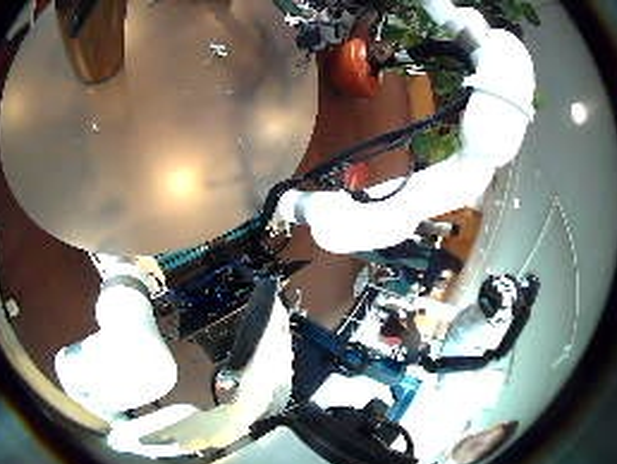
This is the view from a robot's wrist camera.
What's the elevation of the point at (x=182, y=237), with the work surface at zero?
0.0 cm
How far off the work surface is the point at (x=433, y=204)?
35.9 cm
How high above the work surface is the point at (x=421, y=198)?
33.6 cm
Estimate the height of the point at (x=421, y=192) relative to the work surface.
33.5 cm
